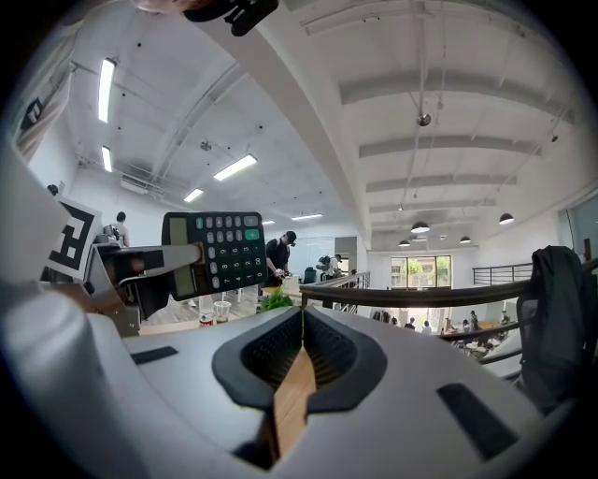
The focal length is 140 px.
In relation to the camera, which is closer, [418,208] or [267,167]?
[267,167]

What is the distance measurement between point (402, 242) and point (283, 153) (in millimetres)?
6298

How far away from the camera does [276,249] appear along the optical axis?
2599mm

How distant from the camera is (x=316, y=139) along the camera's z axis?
1.064m

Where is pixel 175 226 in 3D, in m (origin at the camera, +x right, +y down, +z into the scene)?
(-0.165, -0.015, 0.149)

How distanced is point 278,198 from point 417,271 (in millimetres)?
7785

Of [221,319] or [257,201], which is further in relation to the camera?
[257,201]

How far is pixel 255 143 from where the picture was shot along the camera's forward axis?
9.393 feet

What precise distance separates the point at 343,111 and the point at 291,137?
1.215 meters

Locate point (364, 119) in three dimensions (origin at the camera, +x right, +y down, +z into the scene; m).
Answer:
(1.217, -2.285, 2.113)

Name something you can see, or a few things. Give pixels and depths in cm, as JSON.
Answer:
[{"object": "calculator", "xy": [216, 252], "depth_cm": 17.9}]

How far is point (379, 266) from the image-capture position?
7076 millimetres

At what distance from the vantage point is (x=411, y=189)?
3.800 m

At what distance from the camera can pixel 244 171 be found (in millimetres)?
3929

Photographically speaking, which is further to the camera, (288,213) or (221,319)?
(288,213)

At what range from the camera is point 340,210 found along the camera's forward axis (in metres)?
5.991

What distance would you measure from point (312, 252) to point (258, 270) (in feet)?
20.407

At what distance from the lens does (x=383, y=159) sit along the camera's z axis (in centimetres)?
304.8
